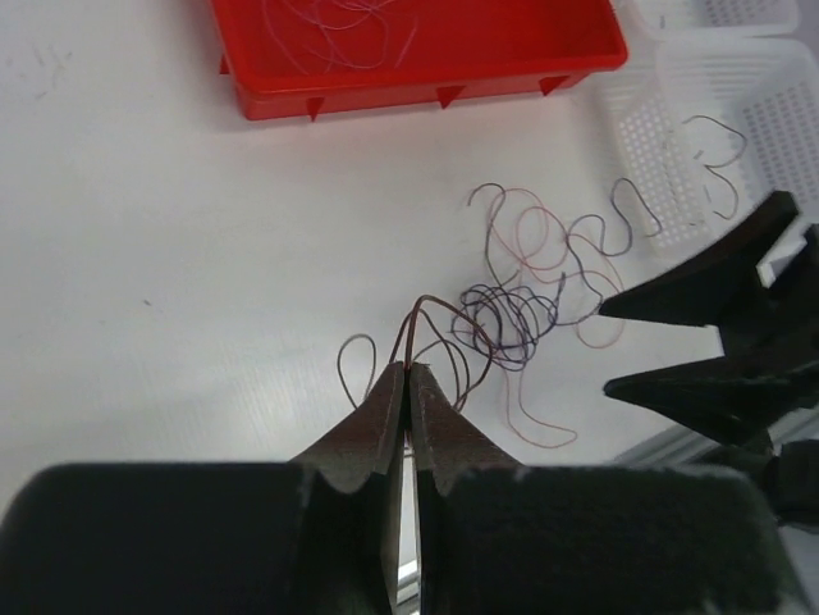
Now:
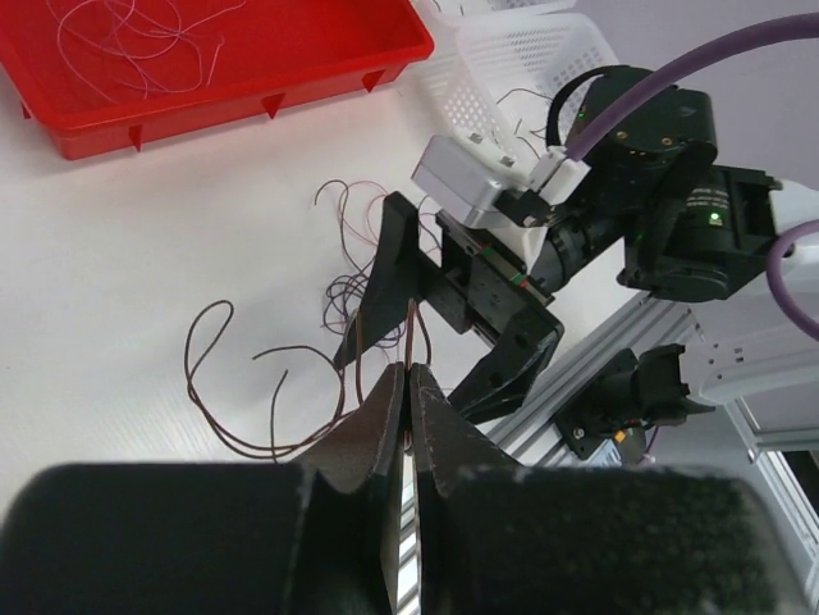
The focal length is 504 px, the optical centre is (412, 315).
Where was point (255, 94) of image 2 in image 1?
[434, 82]
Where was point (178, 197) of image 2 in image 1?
[338, 174]
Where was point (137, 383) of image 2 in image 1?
[266, 351]
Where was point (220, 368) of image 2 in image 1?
[344, 353]
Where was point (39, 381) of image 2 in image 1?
[182, 328]
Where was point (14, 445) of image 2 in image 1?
[151, 385]
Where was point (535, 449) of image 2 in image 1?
hidden
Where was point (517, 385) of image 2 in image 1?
hidden
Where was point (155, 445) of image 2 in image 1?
[270, 415]
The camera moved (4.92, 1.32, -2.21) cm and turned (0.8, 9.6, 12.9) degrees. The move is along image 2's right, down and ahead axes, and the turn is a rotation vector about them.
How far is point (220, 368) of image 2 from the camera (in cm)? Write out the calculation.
In image 1: (344, 353)
Lens distortion: small
Corrected for the turn = (344, 353) rotated by (-0.8, -9.6, -12.9) degrees = (267, 386)
Shift in x = 267 - 220 = 47 px
Pixels from centre = 267 - 412 = -145 px
Depth = (focal length × move right - pixels from centre × move ahead) / shift = (504 × 4.92 - (-145) × (-2.21)) / 47 = (2479.68 - 320.45) / 47 = 2159.23 / 47 = 45.9 cm
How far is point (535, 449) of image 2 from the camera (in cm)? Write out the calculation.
In image 1: hidden, so can't triangulate
Depth ≈ 60.6 cm
